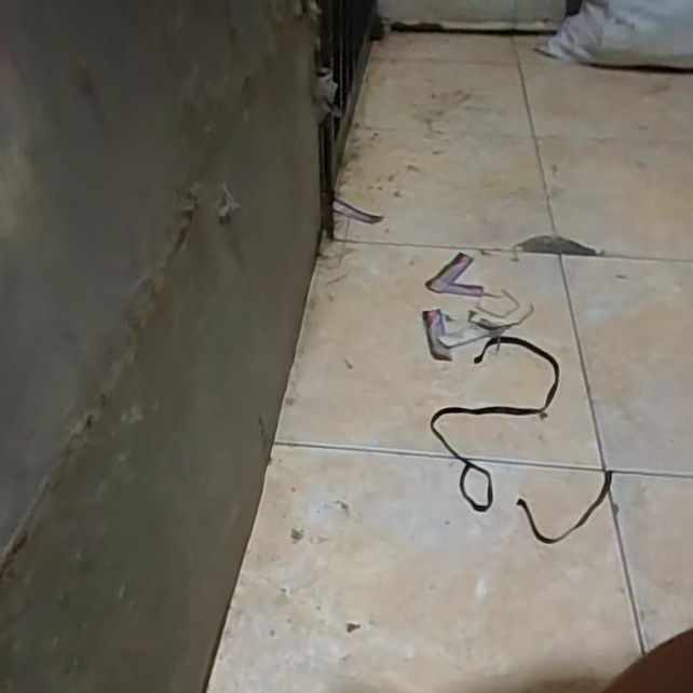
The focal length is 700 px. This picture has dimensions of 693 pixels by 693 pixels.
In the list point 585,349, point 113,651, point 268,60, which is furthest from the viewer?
point 585,349

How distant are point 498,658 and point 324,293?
52.1 cm

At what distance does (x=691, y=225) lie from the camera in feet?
3.61

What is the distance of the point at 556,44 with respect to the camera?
170.5 centimetres

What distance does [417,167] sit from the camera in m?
1.25

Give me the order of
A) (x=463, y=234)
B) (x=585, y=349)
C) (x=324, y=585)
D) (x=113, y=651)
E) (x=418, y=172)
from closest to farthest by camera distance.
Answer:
(x=113, y=651) → (x=324, y=585) → (x=585, y=349) → (x=463, y=234) → (x=418, y=172)

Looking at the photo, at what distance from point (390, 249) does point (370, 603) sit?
1.871ft

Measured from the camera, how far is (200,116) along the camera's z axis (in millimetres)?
423

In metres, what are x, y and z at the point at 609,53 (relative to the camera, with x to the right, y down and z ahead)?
(0.614, -0.685, 1.625)

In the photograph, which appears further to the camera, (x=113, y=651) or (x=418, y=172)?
(x=418, y=172)

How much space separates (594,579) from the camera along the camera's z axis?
62.6 centimetres

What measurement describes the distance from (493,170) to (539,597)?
83.6cm

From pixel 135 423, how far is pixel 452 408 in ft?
1.62

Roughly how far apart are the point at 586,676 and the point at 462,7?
5.486 feet

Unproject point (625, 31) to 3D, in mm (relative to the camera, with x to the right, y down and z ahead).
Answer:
(633, -714, 1578)

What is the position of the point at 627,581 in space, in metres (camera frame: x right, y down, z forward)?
(0.254, 0.212, 0.627)

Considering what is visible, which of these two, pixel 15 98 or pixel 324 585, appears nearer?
pixel 15 98

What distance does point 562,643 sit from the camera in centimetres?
58.2

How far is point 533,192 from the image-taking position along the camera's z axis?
3.833ft

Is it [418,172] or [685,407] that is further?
[418,172]

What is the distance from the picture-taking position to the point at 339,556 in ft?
2.11

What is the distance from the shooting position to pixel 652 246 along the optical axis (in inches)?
40.64

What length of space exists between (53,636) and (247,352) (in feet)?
1.09
